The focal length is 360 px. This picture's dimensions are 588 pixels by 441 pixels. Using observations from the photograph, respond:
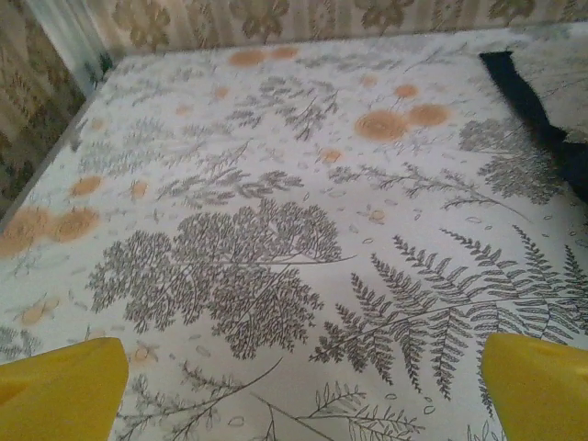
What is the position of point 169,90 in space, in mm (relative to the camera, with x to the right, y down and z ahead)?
(-127, -130, 354)

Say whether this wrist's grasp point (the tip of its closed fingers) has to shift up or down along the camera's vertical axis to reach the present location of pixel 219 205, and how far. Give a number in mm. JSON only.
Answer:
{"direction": "up", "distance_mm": 45}

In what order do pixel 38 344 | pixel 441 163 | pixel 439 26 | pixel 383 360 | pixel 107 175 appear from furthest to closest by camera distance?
pixel 439 26
pixel 107 175
pixel 441 163
pixel 38 344
pixel 383 360

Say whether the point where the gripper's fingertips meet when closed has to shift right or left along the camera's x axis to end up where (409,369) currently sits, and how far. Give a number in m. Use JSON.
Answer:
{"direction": "right", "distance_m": 0.052}

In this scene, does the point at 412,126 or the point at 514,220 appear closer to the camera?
the point at 514,220

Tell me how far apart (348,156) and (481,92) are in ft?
0.46

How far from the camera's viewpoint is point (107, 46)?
0.44m

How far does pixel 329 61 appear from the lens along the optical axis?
36.0cm

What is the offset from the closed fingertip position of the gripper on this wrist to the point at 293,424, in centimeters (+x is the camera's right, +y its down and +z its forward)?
(-0.3, 5.7, 6.6)

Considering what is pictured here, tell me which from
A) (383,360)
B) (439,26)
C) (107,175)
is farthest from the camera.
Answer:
(439,26)

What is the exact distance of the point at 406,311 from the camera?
18.8 centimetres

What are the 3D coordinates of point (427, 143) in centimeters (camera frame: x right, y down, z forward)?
(9.8, -5.8, 26.9)

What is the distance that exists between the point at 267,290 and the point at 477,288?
0.377 feet

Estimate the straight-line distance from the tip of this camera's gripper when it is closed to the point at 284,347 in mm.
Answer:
94

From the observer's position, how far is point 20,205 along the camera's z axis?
0.890ft

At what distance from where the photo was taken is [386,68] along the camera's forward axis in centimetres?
34.2

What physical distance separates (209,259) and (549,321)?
0.616 ft

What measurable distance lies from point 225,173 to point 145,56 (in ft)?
0.78

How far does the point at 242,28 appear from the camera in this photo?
425 mm

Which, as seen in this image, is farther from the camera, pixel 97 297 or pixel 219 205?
pixel 219 205

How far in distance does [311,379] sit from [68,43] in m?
0.46

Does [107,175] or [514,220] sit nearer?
[514,220]

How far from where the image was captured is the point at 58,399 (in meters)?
0.07

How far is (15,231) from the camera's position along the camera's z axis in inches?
9.96

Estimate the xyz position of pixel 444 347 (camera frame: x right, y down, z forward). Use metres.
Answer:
(0.072, 0.062, 0.175)

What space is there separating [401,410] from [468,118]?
225 millimetres

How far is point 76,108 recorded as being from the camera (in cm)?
43.3
